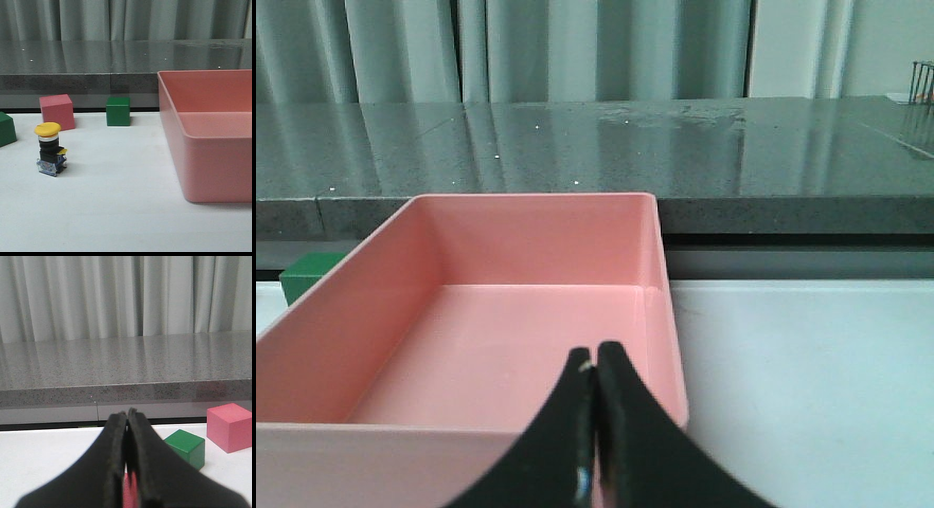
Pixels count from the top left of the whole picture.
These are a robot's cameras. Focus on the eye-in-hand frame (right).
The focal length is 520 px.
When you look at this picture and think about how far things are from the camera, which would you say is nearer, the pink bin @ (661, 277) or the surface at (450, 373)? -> pink bin @ (661, 277)
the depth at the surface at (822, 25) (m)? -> 1.003
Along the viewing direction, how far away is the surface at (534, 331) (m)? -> 0.474
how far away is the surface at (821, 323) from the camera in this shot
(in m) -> 0.486
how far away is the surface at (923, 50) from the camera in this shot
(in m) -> 1.017
